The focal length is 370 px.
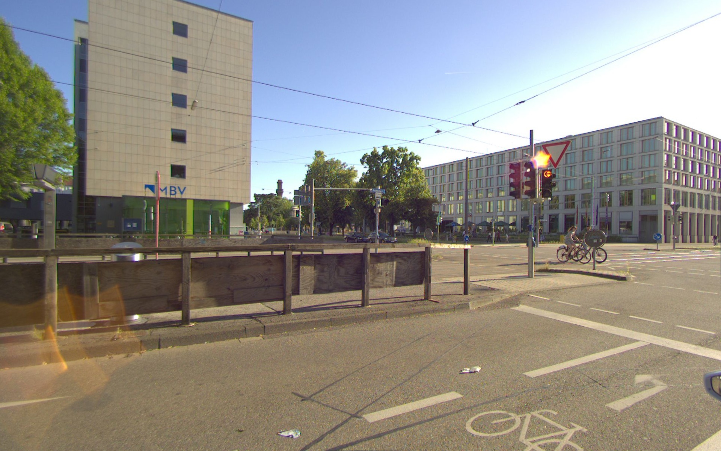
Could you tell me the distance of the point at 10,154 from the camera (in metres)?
22.7

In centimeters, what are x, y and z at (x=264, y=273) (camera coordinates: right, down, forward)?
(-150, 65, 563)

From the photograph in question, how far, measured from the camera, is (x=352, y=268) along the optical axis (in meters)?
6.44

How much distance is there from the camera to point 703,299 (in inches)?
326

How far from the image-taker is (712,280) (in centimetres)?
1136

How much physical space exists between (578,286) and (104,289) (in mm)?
10133

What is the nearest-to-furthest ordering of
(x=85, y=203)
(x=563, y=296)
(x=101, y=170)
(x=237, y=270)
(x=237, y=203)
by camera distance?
(x=237, y=270), (x=563, y=296), (x=101, y=170), (x=237, y=203), (x=85, y=203)

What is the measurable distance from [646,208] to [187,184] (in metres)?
79.9

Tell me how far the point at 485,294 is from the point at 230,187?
34829 mm

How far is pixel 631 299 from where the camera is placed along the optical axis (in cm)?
797

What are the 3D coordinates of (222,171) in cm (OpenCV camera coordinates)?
(-1435, -554, 3780)

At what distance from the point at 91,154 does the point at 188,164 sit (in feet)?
25.1

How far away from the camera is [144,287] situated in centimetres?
482

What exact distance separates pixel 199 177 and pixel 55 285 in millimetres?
35128

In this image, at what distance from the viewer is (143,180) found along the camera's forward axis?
112ft

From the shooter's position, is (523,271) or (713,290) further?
(523,271)

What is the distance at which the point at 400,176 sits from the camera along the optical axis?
6338 cm

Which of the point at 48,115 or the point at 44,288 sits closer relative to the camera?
the point at 44,288

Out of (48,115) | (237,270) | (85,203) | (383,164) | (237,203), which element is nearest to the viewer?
(237,270)

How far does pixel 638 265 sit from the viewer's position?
15.3 m

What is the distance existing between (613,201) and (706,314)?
8324 centimetres

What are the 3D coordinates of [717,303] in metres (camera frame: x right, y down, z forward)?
(7.48, 1.53, 7.81)

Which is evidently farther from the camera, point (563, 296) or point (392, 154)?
point (392, 154)
